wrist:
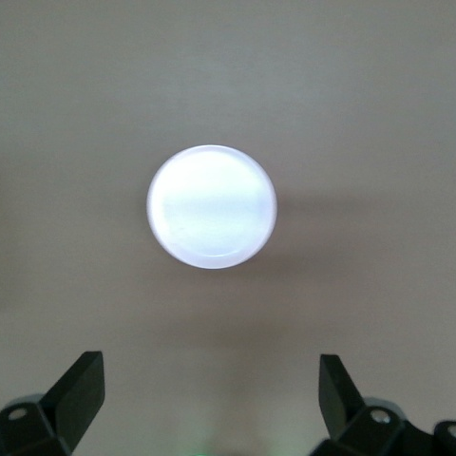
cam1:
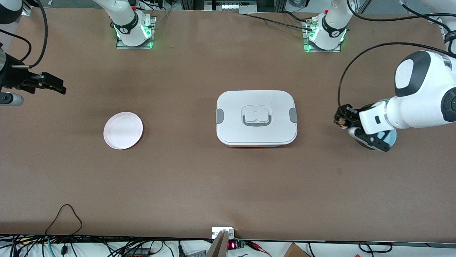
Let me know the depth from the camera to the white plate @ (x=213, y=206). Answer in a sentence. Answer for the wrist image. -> As far as I can tell, the white plate @ (x=213, y=206) is 21.9 inches from the camera.
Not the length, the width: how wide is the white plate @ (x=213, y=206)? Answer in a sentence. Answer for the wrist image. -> Width-wise, the white plate @ (x=213, y=206) comes in at 7.6 inches.
